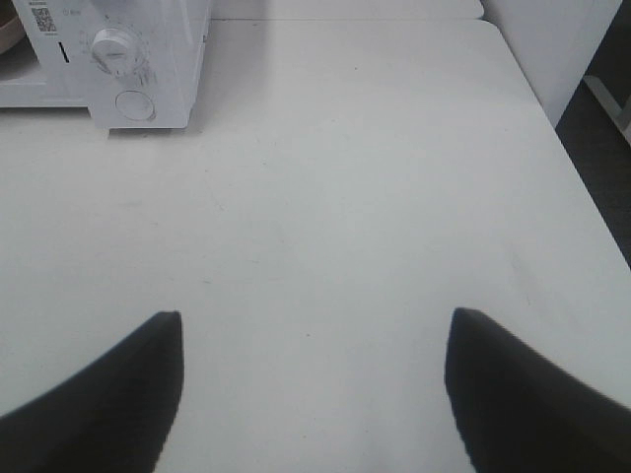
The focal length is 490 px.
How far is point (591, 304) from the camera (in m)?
0.41
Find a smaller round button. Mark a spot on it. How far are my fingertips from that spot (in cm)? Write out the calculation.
Where the fingertips would meet: pixel (315, 345), depth ≈ 12.0 cm
Smaller round button: pixel (134, 103), depth ≈ 48.1 cm
Forward = object depth - fingertip depth = 48.1 - 12.0 = 36.1 cm
Right of the fingertips ≈ -17.5 cm
Down from the fingertips ≈ -14.1 cm
Straight-line distance = sqrt(forward^2 + right^2 + down^2) = sqrt(36.1^2 + (-17.5)^2 + (-14.1)^2) = 42.5 cm
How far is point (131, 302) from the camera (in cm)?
39.7
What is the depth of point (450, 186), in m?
0.49
